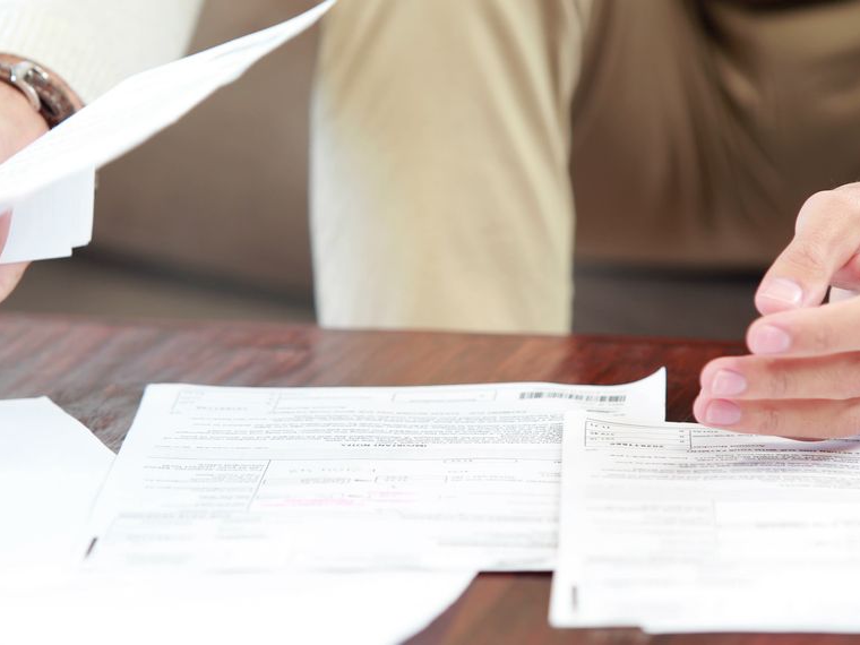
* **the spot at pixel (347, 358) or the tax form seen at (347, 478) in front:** The tax form seen at (347, 478)
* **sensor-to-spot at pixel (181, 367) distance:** 822 millimeters
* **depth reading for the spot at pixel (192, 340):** 856 millimeters
